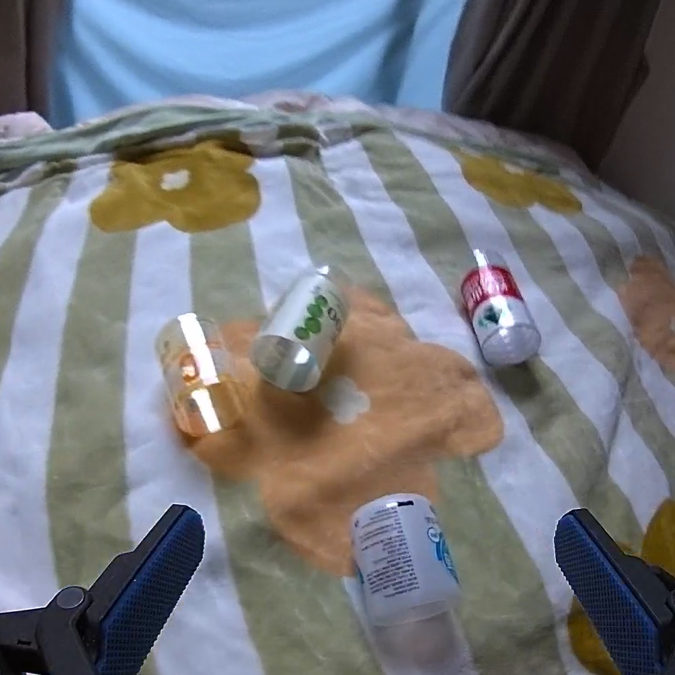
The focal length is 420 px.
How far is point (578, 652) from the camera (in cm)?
25.5
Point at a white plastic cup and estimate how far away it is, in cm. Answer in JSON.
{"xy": [409, 581], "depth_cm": 21.0}
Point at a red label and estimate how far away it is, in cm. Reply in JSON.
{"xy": [484, 283], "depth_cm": 40.5}
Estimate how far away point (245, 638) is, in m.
0.218
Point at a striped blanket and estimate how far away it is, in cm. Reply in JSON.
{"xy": [194, 200], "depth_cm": 45.5}
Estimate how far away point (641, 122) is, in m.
0.882
